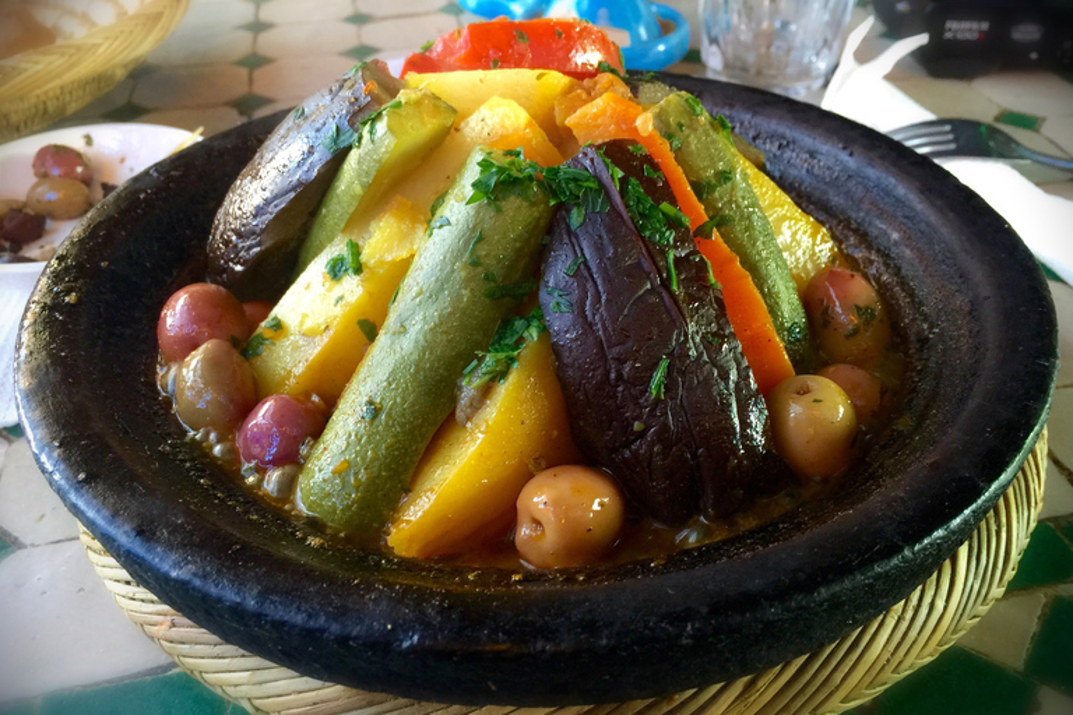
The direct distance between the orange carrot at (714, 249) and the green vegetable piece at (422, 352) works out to 3 in.
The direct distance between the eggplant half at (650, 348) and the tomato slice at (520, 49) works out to 4 in.
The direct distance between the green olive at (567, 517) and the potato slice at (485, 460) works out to 1 in.
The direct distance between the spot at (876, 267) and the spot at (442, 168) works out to 5 in.
